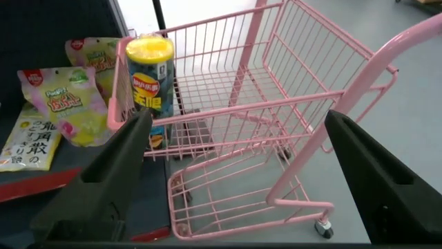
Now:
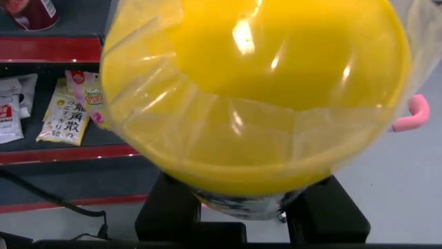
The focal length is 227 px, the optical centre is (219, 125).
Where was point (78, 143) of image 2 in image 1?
[46, 168]
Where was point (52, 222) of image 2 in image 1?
out of view
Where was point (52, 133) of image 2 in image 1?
[12, 161]
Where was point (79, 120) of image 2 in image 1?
[47, 140]
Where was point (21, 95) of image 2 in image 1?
out of view
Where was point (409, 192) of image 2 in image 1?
out of view
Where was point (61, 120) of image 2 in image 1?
[24, 143]
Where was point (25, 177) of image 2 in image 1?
out of view
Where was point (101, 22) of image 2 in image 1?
out of view
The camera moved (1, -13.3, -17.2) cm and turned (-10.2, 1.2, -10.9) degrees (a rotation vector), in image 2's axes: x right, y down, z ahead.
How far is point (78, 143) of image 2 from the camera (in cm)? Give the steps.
In image 1: (46, 168)
Lens distortion: small
With the camera's turn undone = (46, 168) rotated by (10.2, -1.2, 10.9) degrees = (38, 94)
Shift in y = 94 - 143 = -49 px
Pixels from centre = 94 - 125 = -31 px
Depth = (focal length × move down - pixels from centre × move ahead) / shift = (227 × (-13.3) - (-31) × (-17.2)) / (-49) = (-3019.1 - 533.2) / (-49) = -3552.3 / (-49) = 72.5 cm
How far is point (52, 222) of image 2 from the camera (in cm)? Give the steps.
In image 1: out of view, so can't triangulate
Depth ≈ 104.6 cm
